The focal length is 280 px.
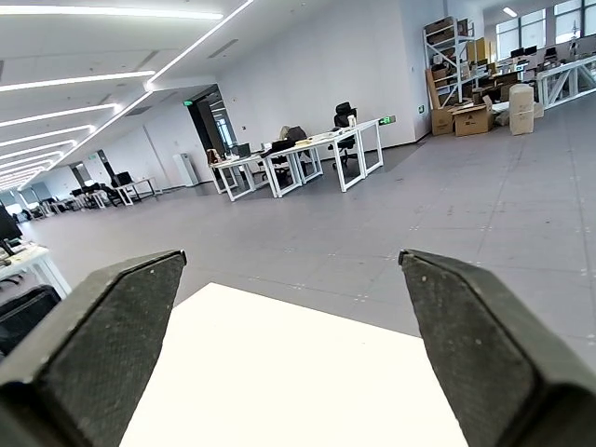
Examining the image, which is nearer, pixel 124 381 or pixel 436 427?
pixel 124 381

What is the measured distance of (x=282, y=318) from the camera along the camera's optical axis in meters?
0.481

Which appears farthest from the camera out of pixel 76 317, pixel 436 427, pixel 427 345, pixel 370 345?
pixel 370 345

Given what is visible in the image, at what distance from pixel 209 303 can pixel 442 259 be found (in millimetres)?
580

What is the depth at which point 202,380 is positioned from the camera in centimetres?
41.8

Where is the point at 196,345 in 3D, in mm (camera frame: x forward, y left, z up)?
(492, 171, -180)

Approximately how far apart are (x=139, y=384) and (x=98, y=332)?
0.021 metres

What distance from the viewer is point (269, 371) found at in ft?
1.291

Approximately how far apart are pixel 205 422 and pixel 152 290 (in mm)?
355

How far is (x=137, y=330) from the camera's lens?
73 millimetres

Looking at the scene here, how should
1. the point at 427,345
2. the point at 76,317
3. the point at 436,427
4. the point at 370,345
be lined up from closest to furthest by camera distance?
the point at 76,317
the point at 427,345
the point at 436,427
the point at 370,345

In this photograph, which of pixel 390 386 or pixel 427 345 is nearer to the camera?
pixel 427 345

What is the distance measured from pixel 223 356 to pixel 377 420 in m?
0.252

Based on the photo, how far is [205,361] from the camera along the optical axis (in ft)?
1.478

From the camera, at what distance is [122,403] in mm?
66

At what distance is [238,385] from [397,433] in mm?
209

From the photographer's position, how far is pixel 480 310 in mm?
61

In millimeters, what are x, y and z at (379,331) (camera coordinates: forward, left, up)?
(393, -118, -126)

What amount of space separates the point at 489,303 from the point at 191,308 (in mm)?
618

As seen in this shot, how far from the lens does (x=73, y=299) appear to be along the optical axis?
65 mm

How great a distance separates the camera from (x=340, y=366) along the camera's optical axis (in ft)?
1.195

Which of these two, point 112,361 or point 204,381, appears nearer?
point 112,361

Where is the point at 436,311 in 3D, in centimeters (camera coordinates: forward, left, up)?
(7.8, -3.9, -1.9)
